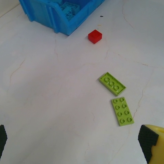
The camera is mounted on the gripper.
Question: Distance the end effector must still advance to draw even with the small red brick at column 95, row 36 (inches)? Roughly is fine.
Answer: Close to 14 inches.

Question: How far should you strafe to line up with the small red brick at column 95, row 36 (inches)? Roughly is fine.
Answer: 3 inches to the right or so.

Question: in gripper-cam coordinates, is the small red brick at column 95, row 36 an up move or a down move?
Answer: Shift up.

